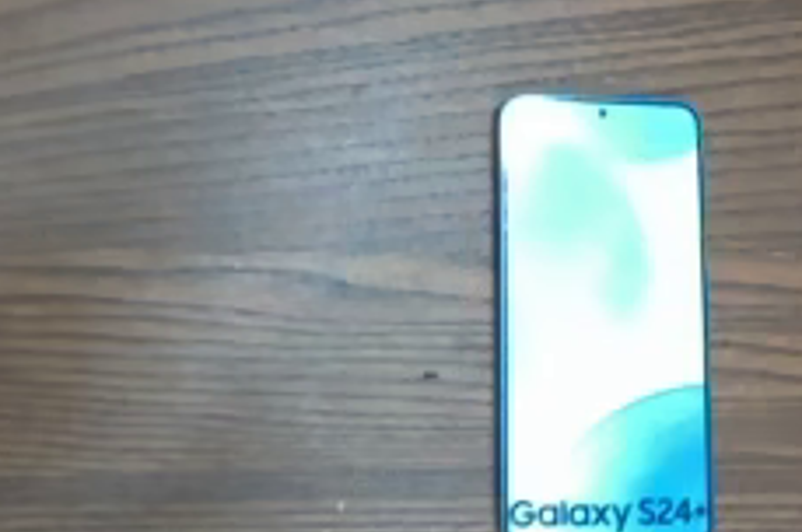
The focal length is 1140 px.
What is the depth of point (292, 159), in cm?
40.1
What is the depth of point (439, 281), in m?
0.403
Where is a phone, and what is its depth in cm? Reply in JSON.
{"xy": [600, 159], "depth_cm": 41.0}
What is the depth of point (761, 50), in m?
0.434
